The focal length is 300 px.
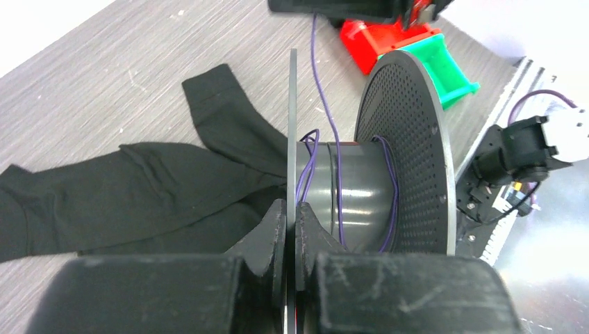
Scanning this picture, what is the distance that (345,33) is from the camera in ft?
1.900

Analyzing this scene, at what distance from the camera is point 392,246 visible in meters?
0.173

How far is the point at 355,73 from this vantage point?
1.926 ft

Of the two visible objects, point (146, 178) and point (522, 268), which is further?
point (522, 268)

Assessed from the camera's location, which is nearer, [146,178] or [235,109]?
[146,178]

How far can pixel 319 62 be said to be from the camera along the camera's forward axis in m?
0.584

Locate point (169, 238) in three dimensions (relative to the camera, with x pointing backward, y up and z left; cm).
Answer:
(-42.4, -9.8, 17.6)

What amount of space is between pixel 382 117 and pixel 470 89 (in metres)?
0.420

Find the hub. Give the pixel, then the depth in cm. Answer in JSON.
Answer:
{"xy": [357, 195], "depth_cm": 17.2}

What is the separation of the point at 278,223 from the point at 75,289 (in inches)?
2.99

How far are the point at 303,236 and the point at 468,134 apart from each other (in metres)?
0.597

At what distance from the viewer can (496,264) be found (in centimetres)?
50.2

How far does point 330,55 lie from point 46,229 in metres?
0.549

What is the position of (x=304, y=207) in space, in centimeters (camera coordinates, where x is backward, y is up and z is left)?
(-12.4, -1.6, -0.4)

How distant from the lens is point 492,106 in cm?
60.7

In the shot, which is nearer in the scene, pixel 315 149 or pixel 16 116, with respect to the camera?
pixel 315 149

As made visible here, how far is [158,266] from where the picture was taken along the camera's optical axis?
33 millimetres

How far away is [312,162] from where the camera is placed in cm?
17.3

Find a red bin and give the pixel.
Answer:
(378, 38)
